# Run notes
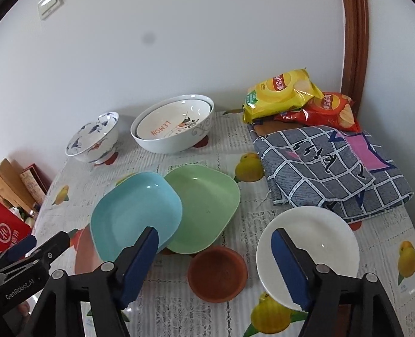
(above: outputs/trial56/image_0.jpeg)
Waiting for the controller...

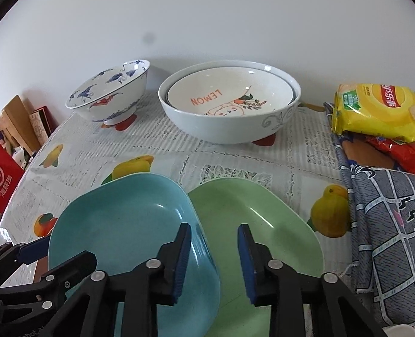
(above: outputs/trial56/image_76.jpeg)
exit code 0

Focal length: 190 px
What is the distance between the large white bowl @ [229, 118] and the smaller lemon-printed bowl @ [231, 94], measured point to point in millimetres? 154
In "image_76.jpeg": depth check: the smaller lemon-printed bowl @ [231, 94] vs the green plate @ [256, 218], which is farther smaller lemon-printed bowl
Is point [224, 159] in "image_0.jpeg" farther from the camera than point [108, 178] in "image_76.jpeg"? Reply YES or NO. YES
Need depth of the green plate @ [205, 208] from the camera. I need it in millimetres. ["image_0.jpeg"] 290
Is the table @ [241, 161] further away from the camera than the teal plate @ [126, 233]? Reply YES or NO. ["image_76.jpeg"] YES
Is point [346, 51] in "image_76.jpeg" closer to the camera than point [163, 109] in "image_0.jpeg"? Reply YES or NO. YES
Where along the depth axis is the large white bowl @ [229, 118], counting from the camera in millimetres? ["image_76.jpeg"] 177
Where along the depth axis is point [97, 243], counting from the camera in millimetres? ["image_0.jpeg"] 215
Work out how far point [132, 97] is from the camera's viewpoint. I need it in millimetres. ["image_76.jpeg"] 282
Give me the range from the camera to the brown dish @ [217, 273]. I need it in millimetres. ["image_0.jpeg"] 203
